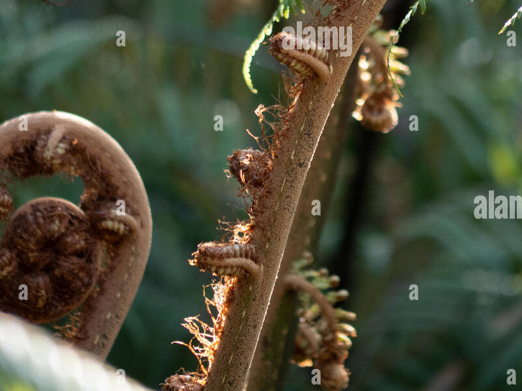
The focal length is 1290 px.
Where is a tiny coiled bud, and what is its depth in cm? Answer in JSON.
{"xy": [226, 259], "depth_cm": 50.7}
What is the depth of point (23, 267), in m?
0.573
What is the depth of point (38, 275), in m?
0.571
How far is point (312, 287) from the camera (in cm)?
67.2
